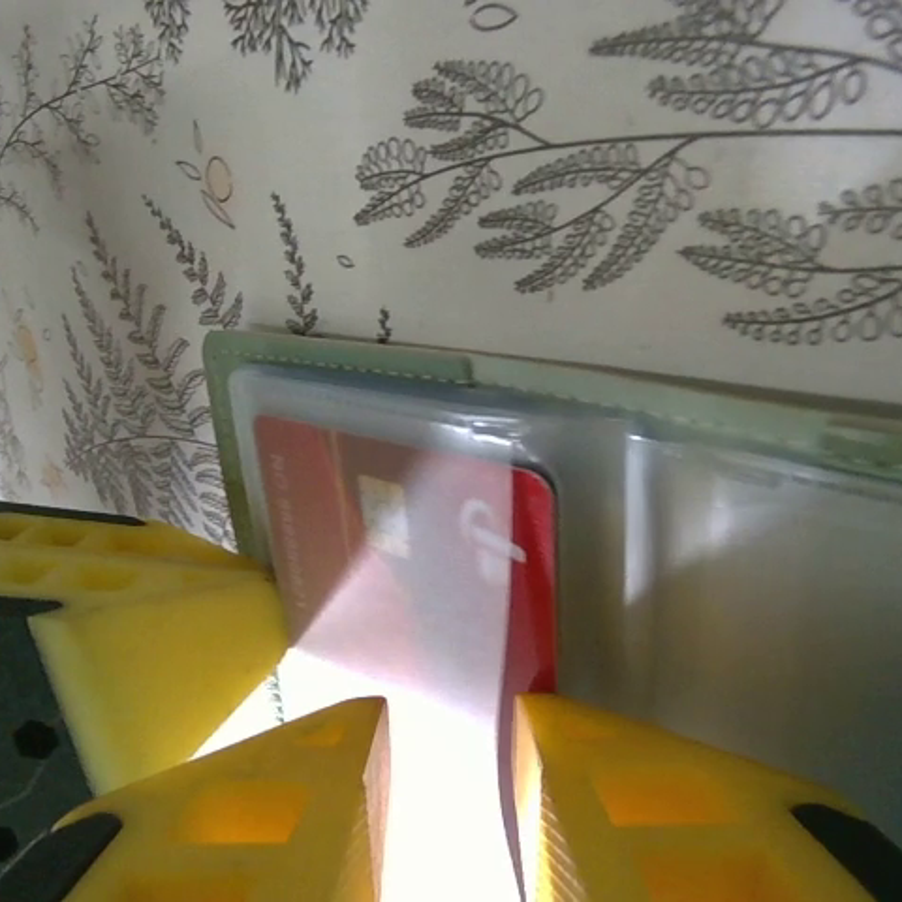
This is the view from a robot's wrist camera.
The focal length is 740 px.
If the holder at (344, 354) were moved to the right, would it end up farther from the gripper? (Y/N) -> N.
gripper too close to the red card at (329, 508). which way should it move sideways, left or right? -> right
Is the red card at (329, 508) down or up from the holder at (344, 354), going by the image? -> down
